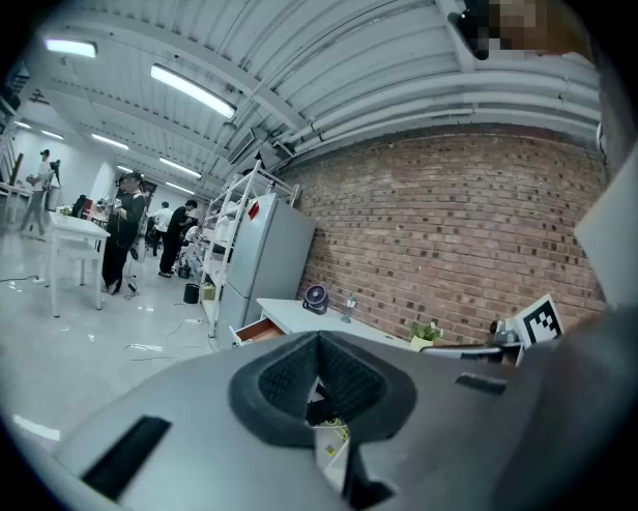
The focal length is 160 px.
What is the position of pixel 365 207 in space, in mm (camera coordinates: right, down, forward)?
(401, -415, 1304)

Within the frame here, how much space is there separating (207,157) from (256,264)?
3.616 m

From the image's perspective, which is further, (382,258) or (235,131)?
(235,131)

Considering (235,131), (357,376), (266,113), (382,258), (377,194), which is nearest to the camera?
(357,376)

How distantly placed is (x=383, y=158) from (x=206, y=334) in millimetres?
2540

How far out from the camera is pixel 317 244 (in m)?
1.557

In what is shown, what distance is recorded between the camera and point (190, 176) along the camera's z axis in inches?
131.00

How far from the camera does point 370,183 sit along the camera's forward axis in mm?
1318

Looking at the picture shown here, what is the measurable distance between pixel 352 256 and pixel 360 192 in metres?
0.608

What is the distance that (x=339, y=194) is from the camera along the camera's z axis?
1.524 meters

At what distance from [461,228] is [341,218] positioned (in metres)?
0.968

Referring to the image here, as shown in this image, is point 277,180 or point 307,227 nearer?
point 307,227

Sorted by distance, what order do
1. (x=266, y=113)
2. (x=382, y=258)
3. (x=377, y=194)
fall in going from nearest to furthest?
(x=382, y=258), (x=377, y=194), (x=266, y=113)

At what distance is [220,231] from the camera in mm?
1846

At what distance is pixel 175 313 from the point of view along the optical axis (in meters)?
1.433

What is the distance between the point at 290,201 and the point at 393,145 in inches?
51.01

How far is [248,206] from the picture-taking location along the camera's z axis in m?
1.421

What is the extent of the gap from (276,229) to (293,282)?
0.523 m

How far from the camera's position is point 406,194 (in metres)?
1.091

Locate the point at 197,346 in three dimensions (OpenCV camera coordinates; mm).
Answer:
(-1140, 859, 1122)

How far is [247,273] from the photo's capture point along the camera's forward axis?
1.128 metres

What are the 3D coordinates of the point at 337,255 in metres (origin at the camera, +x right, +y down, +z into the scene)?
(0.160, 0.000, 1.373)

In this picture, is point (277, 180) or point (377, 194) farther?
point (277, 180)
